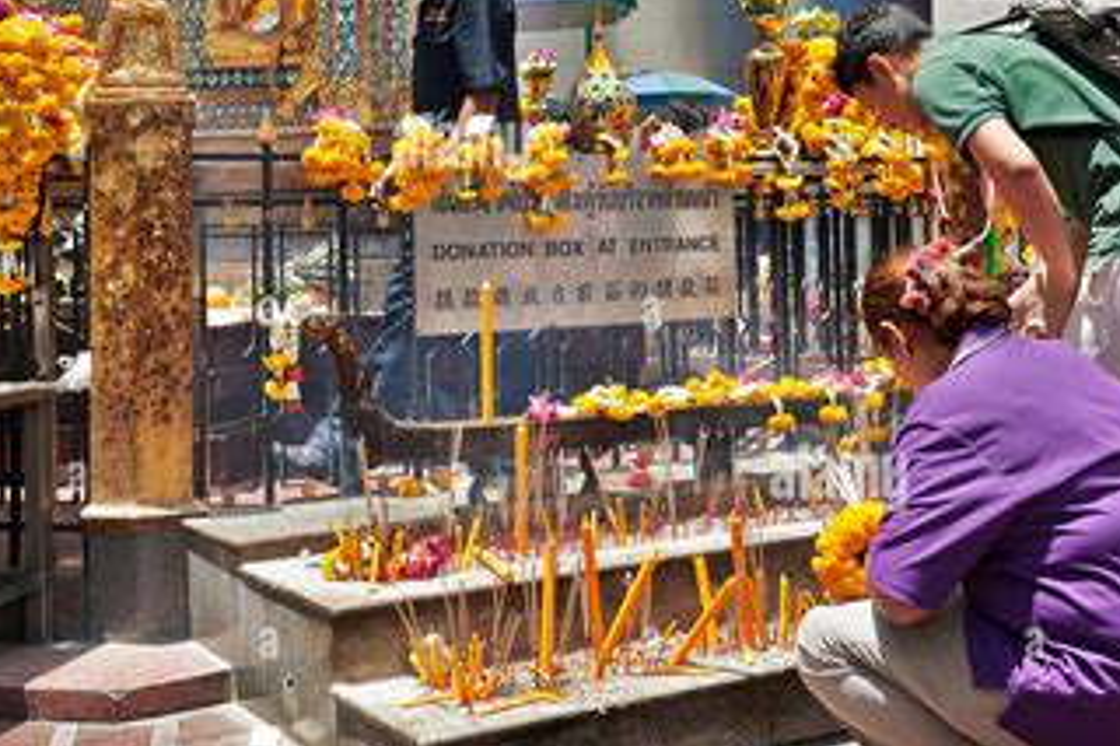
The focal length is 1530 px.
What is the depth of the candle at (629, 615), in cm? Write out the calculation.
Endpoints: (654, 555), (596, 675)
True size: about 35.1 cm
Apparent size = sqrt((654 - 596)^2 + (675 - 555)^2) = 133 px
Distance from the camera = focal length * true size / apparent size = 1530 * 35.1 / 133 = 403.8 cm
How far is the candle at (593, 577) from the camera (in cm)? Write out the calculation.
Endpoints: (587, 519), (599, 652)
True size: about 35.4 cm
Apparent size = sqrt((599 - 587)^2 + (652 - 519)^2) = 134 px
Distance from the camera = focal length * true size / apparent size = 1530 * 35.4 / 134 = 404.2 cm
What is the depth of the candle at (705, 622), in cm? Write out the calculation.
Endpoints: (735, 577), (670, 669)
True size: about 30.4 cm
Apparent size = sqrt((735 - 670)^2 + (669 - 577)^2) = 113 px
Distance from the camera = focal length * true size / apparent size = 1530 * 30.4 / 113 = 411.6 cm
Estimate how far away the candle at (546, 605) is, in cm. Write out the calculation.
Endpoints: (548, 543), (545, 685)
True size: about 36.5 cm
Apparent size = sqrt((548 - 545)^2 + (685 - 543)^2) = 142 px
Distance from the camera = focal length * true size / apparent size = 1530 * 36.5 / 142 = 393.3 cm
